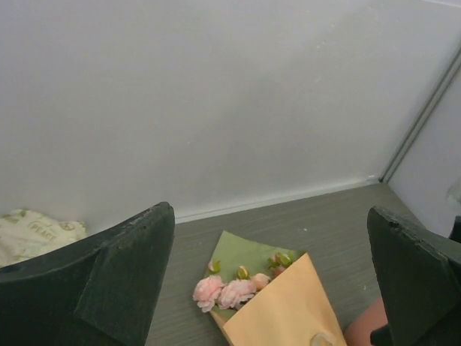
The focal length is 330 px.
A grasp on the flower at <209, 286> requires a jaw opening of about 5 cm.
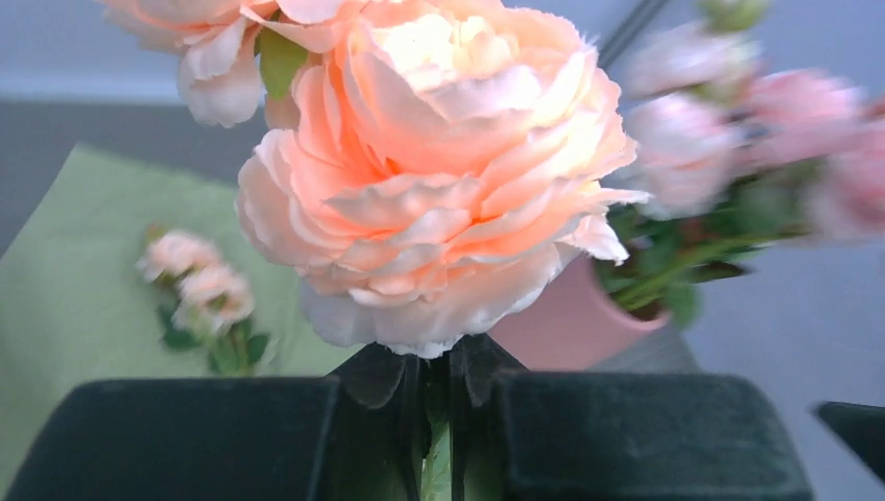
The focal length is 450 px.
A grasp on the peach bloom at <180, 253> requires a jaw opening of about 5 cm.
